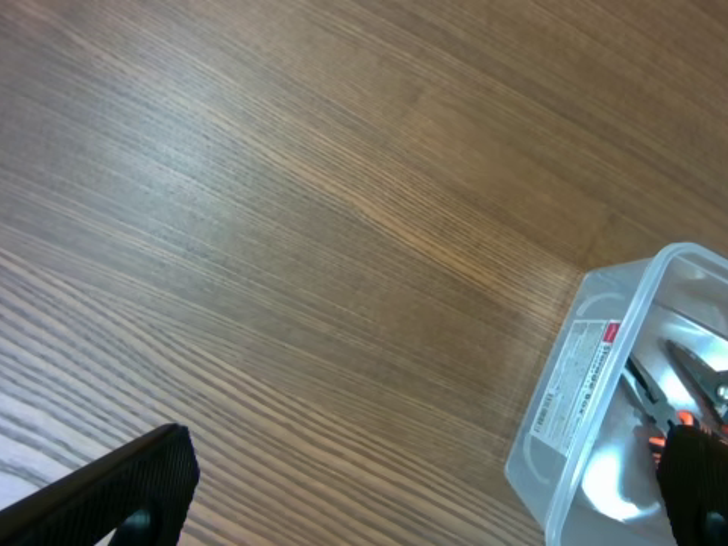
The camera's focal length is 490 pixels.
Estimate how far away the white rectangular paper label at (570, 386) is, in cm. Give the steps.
Real size ≈ 8.1 cm
Edge pixels: (549, 445), (596, 320)
Size in the image = √((596 - 549)² + (445 - 320)²) = 134 px
Distance = focal length · real size / size in the image = 490 · 8.1 / 134 = 29.6 cm
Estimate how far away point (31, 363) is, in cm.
28.4
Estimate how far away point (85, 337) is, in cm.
29.1
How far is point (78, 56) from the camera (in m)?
0.297
